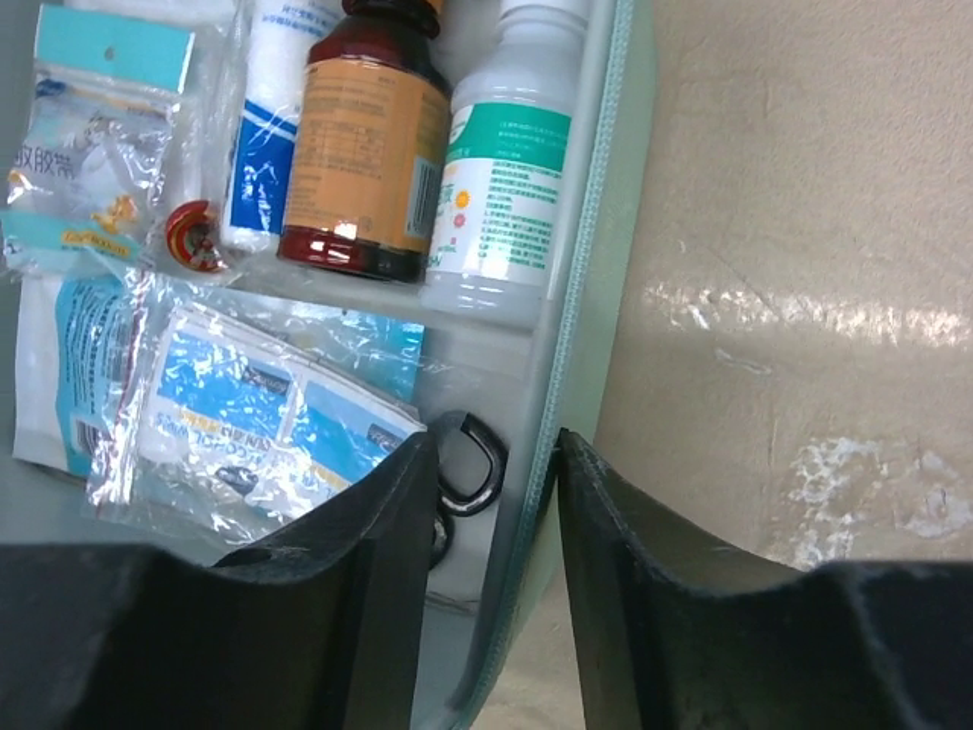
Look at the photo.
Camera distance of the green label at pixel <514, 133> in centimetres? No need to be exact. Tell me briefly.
Close to 16 cm.
